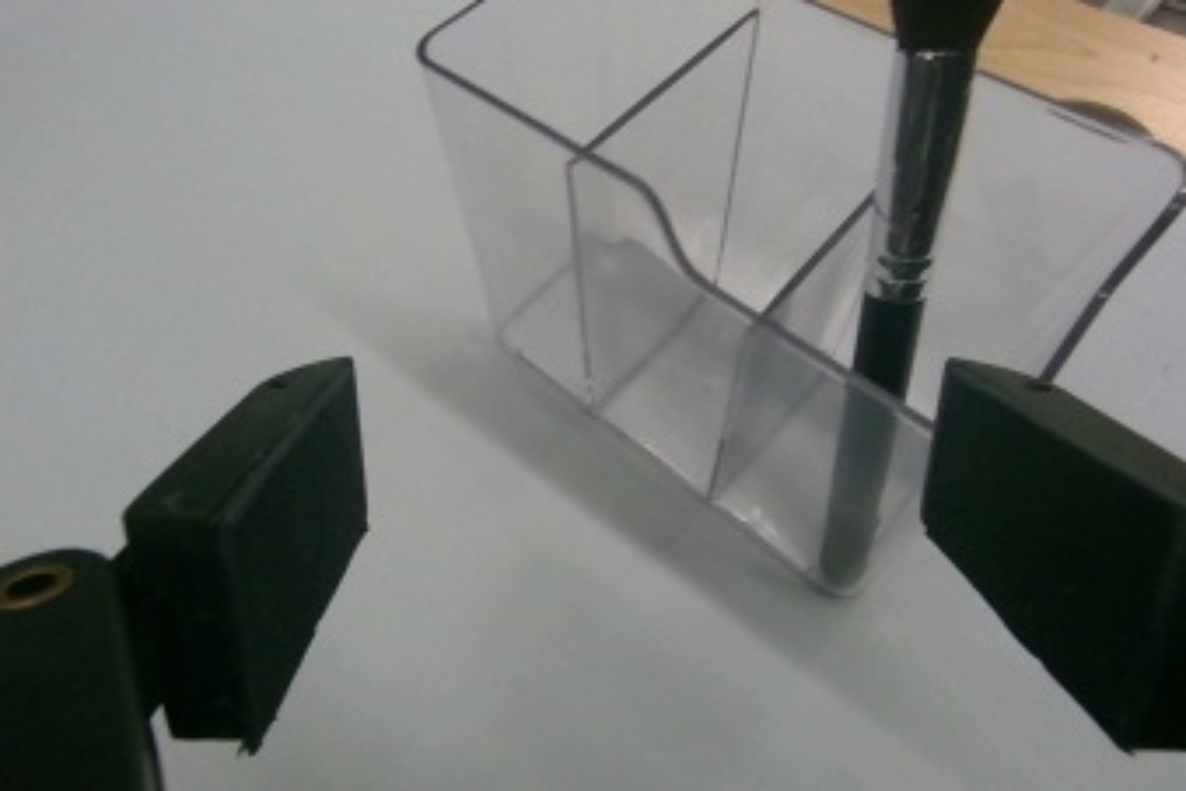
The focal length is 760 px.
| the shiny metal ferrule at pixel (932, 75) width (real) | 1.2 cm. |
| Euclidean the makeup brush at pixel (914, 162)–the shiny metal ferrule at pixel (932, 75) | 1.5 cm. |
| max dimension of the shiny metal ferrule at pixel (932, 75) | 4.4 cm. |
